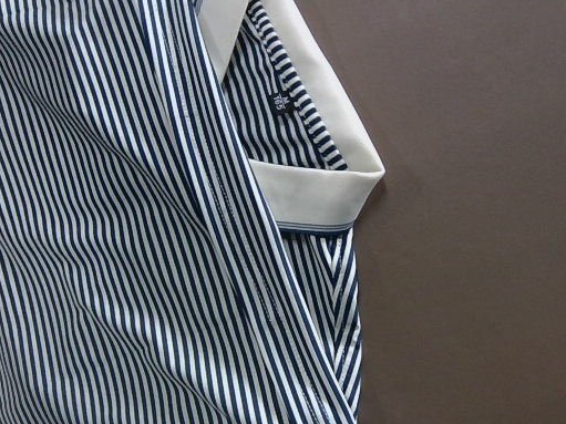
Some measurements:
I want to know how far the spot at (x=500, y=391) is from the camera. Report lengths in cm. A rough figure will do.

28 cm

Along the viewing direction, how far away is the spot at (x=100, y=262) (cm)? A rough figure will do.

36 cm

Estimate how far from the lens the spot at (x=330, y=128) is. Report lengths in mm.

315 mm

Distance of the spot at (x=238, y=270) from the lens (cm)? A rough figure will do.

32 cm

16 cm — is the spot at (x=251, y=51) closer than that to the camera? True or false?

False

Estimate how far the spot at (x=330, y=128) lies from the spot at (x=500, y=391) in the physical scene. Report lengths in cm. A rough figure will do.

18 cm

